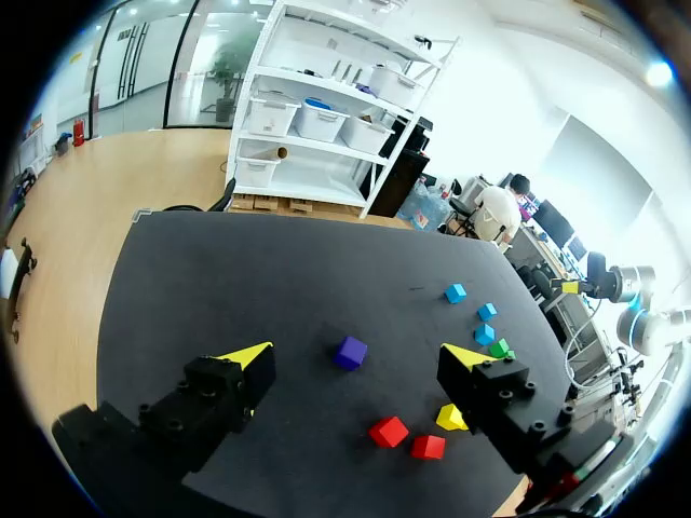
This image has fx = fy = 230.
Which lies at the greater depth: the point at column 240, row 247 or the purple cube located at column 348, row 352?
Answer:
point at column 240, row 247
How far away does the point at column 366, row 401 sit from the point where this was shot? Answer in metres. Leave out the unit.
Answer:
0.25
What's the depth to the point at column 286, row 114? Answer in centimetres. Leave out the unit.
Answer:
104
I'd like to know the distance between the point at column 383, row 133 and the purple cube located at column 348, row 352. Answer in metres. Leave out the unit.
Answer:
1.51
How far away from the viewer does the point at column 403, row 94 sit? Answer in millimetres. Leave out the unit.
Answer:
1170
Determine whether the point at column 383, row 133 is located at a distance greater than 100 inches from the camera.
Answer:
no
